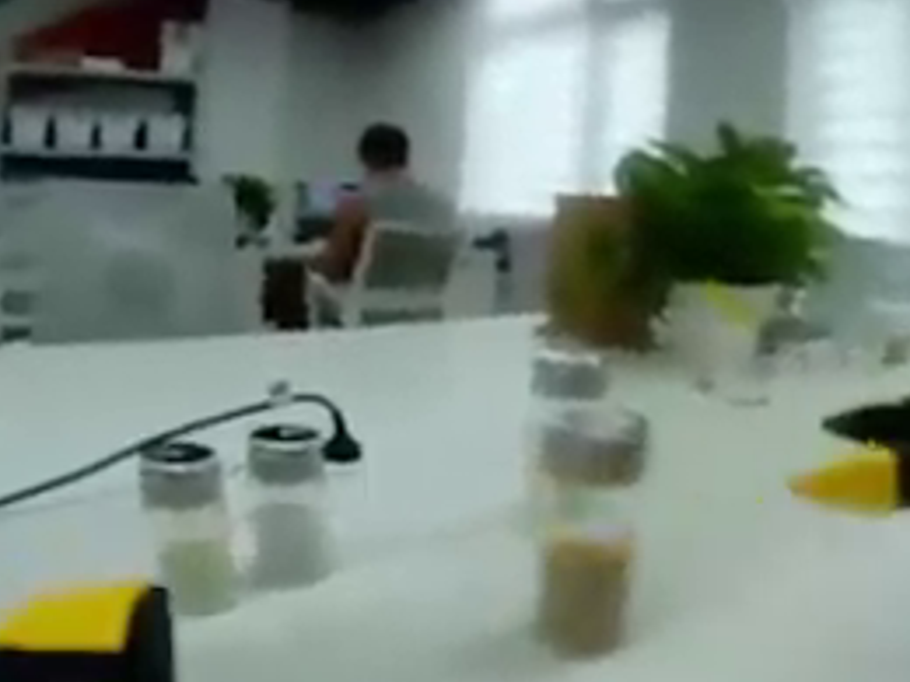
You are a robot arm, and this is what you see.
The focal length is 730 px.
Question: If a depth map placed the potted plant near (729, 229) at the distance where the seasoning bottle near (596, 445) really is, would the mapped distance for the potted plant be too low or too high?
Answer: too low

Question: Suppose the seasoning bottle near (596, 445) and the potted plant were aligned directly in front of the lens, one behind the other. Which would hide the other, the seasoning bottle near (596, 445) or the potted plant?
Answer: the seasoning bottle

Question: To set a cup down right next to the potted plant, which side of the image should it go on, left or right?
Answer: right

